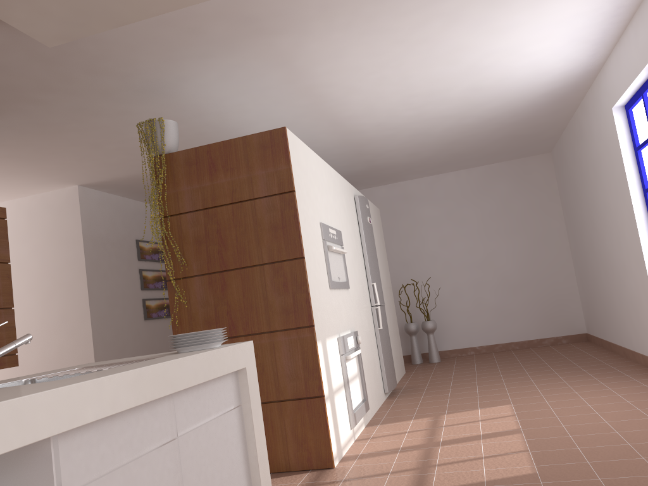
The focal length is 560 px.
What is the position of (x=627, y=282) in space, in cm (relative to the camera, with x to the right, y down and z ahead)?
(268, 35, 496)

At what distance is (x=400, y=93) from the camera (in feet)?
14.8

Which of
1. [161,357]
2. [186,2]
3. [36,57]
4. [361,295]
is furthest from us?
[361,295]

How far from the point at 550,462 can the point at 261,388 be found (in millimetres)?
1580

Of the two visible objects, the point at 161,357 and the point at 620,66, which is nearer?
the point at 161,357

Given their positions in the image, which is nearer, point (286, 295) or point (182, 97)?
point (286, 295)

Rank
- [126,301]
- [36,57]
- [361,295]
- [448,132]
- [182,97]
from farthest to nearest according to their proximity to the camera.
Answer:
[126,301], [448,132], [361,295], [182,97], [36,57]

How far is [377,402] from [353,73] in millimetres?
2647

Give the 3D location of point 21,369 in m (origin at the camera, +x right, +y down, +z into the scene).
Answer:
(-3.08, 1.30, 5.73)

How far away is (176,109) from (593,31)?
300 centimetres

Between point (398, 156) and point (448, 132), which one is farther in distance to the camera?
point (398, 156)

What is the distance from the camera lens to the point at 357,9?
3.12 meters

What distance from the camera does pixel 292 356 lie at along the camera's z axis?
3.25 meters

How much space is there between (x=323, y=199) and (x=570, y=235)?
174 inches

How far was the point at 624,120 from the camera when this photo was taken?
4496 millimetres

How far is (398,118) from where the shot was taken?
5.10 meters

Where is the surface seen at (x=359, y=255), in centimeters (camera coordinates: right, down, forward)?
(32, 12, 506)

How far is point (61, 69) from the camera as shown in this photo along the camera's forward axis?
10.8 feet

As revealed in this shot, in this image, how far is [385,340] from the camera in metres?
5.28

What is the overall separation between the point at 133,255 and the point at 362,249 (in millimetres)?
2856

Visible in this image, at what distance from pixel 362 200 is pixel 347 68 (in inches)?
67.3

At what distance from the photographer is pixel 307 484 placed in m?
2.93

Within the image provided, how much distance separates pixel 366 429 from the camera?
3981 millimetres
